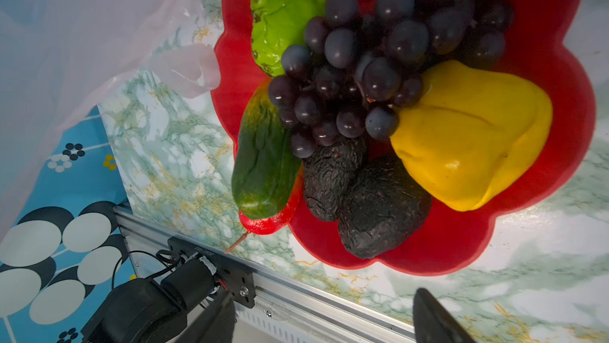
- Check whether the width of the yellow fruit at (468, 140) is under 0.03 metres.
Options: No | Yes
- No
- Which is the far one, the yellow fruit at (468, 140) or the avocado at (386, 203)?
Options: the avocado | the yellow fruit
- the avocado
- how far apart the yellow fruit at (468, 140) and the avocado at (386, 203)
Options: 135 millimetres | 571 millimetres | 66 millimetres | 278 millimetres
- 66 millimetres
